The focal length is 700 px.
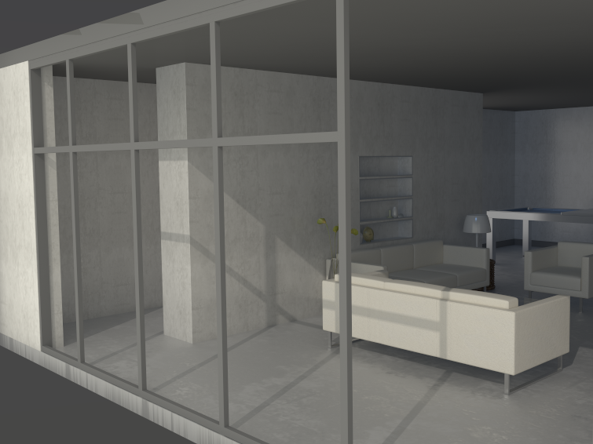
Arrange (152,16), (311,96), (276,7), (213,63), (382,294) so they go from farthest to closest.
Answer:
(311,96) → (382,294) → (152,16) → (213,63) → (276,7)

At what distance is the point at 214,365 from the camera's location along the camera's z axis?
18.4ft

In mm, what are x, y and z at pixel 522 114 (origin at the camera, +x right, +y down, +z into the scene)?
(4175, -1979, 12667)

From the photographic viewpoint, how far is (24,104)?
608cm

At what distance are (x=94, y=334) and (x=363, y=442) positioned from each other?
3.57 m

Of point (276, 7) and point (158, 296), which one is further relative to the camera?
point (158, 296)

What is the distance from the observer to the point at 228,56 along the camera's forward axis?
580 cm

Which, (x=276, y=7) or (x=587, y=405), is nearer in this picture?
(x=276, y=7)

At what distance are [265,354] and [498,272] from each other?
5.05m

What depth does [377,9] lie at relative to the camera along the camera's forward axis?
399 centimetres

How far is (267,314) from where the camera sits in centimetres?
689

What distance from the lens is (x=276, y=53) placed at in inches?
222

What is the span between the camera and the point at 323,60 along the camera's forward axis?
19.7 feet

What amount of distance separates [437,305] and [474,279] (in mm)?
2824

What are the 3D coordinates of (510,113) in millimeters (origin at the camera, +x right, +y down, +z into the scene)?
(3935, -2004, 12649)

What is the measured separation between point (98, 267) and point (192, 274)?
1642mm

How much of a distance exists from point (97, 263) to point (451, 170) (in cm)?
443

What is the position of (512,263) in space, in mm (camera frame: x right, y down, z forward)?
(3336, 649, 10634)

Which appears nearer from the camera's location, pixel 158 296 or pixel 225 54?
pixel 225 54

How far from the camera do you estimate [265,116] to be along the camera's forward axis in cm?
674

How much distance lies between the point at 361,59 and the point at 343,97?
2864mm

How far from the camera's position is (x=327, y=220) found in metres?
7.38

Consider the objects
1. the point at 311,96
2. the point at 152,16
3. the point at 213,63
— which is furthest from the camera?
the point at 311,96
